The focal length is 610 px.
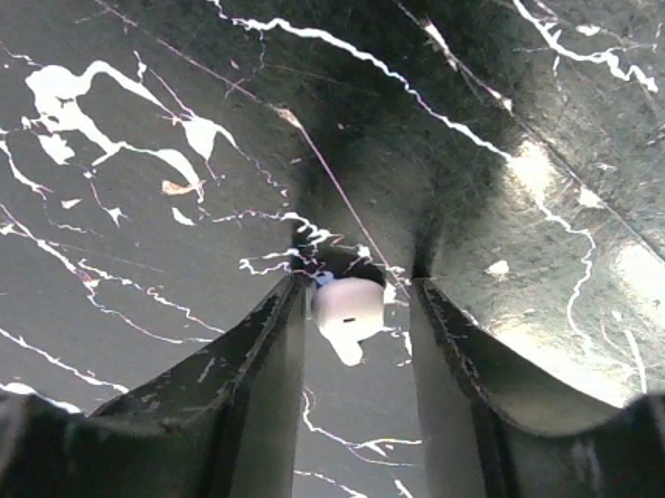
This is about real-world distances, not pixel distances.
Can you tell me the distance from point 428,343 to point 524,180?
4.2 centimetres

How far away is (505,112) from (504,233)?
3.1 cm

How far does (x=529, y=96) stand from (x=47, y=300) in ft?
0.45

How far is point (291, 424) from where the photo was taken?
0.12 meters

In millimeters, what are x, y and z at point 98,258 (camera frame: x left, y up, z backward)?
(59, -2, -158)

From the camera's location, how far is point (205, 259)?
0.15 metres

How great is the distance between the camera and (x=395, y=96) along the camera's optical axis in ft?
0.38

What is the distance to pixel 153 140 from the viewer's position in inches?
5.15

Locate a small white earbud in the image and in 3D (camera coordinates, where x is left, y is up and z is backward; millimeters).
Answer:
(350, 309), at (-4, -14, -145)

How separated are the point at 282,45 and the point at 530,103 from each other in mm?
48

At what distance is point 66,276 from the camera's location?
0.16 metres

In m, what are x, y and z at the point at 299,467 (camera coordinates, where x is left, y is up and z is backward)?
(0.011, -0.076, -0.217)

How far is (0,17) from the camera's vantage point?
11.6cm

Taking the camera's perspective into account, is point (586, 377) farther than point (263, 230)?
Yes

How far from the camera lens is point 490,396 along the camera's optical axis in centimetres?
7.9

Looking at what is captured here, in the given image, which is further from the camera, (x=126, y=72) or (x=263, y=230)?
(x=263, y=230)

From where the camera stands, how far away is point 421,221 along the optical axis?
0.14 m
